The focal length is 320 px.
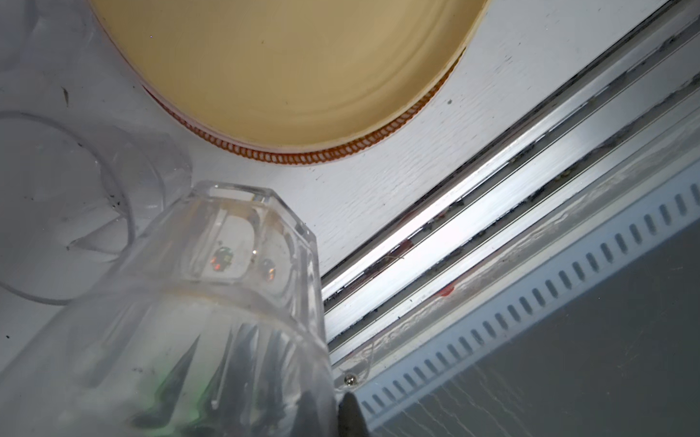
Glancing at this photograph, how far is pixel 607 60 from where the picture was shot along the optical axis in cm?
21.9

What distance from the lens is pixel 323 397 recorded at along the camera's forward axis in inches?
9.92

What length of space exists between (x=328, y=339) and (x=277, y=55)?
19.9cm

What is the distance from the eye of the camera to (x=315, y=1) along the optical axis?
0.560ft

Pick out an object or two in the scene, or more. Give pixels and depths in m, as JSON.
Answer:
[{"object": "yellow plate", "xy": [291, 40], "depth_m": 0.177}]

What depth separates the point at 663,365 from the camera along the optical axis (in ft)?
0.95

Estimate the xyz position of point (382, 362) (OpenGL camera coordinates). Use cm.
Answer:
(2.6, -11.2, -27.2)

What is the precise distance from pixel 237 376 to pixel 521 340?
22.2cm

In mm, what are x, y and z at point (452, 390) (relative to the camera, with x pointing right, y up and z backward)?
(87, -138, -285)

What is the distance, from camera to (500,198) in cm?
24.1

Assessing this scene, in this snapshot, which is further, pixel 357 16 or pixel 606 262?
pixel 606 262

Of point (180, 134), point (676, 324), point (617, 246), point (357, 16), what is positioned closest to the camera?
point (357, 16)

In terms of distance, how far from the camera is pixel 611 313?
0.27 meters

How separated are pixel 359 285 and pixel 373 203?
0.205 ft

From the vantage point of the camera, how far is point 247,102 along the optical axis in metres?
0.18

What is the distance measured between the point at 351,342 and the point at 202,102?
0.654 feet

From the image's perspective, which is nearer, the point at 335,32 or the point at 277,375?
the point at 335,32

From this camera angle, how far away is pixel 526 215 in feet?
0.81
